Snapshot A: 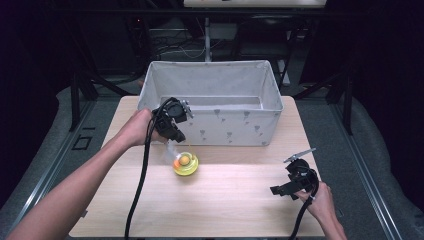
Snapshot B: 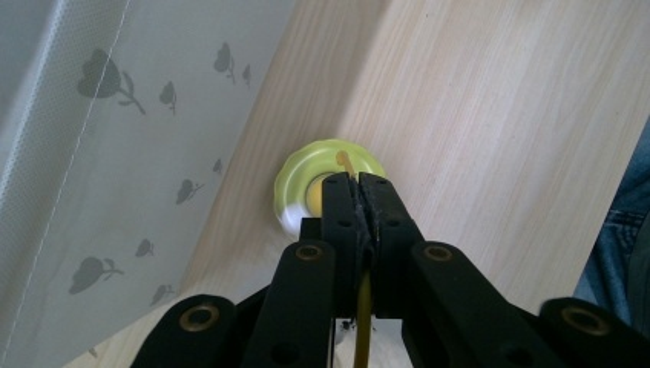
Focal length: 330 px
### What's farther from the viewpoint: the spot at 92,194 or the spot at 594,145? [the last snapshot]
spot at 594,145

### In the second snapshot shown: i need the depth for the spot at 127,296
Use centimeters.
21.4

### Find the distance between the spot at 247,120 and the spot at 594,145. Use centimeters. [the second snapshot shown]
29.8

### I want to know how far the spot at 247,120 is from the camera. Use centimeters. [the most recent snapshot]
29.2

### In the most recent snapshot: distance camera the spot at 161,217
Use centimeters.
21.4

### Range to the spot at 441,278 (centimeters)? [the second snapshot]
6.5

